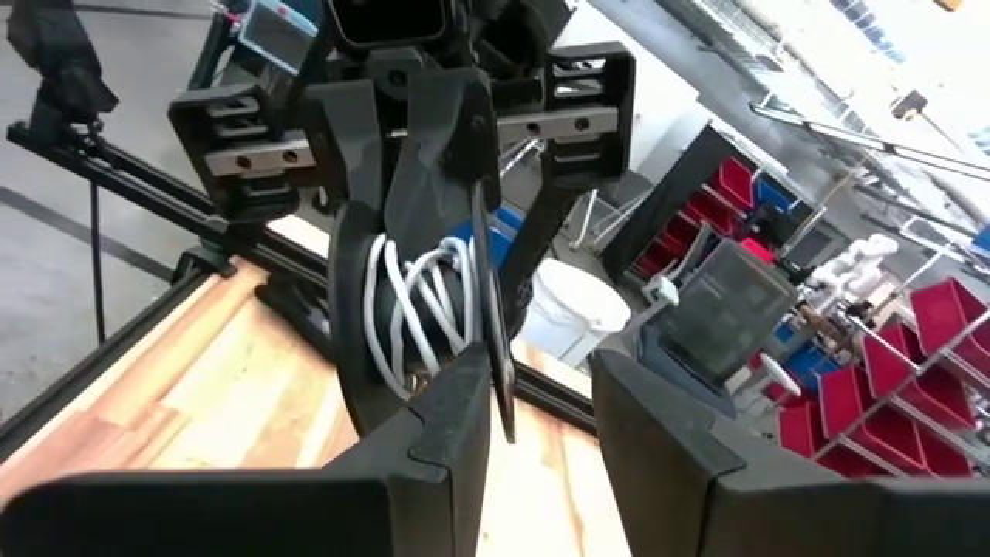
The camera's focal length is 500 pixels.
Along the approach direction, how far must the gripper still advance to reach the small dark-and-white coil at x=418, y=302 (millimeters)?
25 mm
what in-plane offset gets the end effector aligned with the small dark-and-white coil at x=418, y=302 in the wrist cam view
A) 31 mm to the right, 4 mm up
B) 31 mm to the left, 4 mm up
B) 31 mm to the left, 4 mm up
